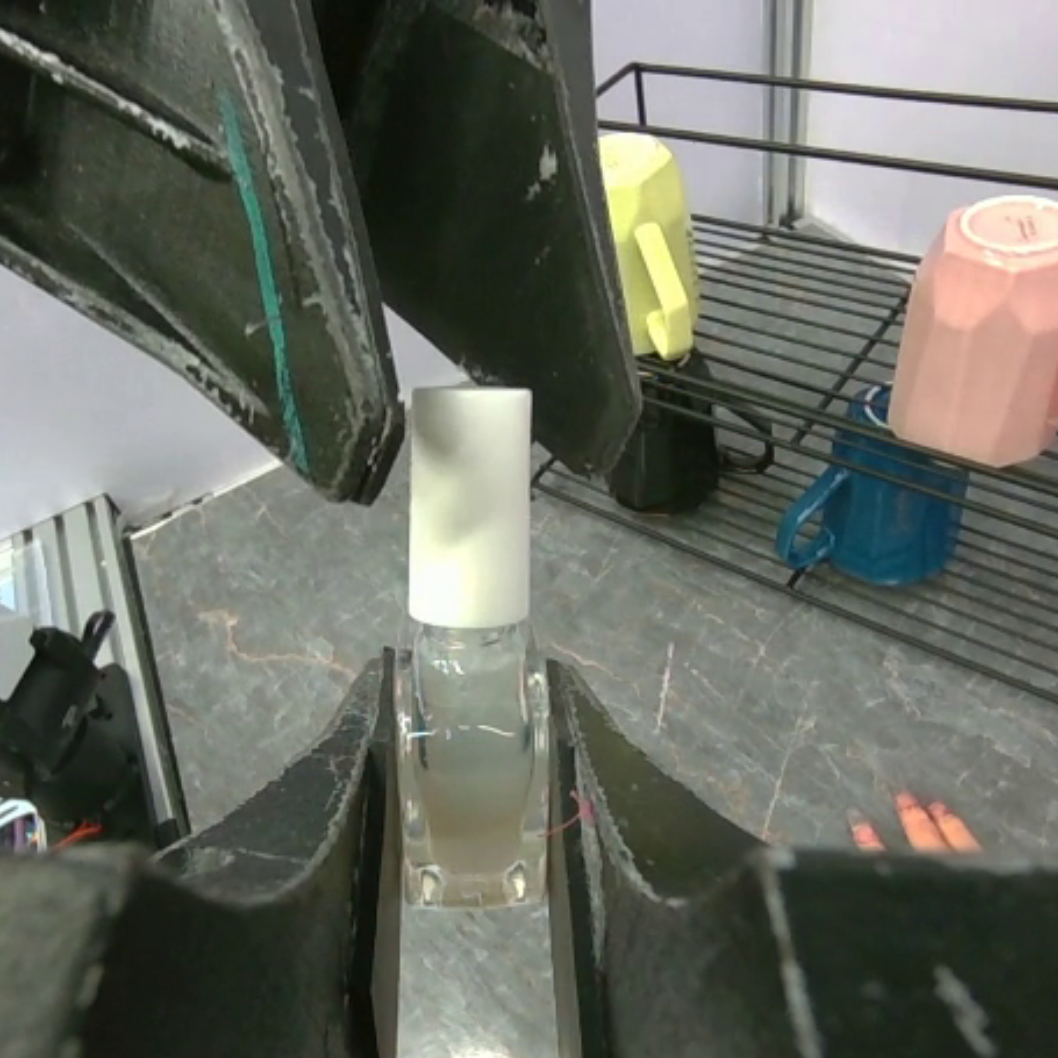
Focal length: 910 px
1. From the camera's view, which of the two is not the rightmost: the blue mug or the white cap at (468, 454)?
the white cap
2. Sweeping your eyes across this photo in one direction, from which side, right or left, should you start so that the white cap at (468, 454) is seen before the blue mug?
left
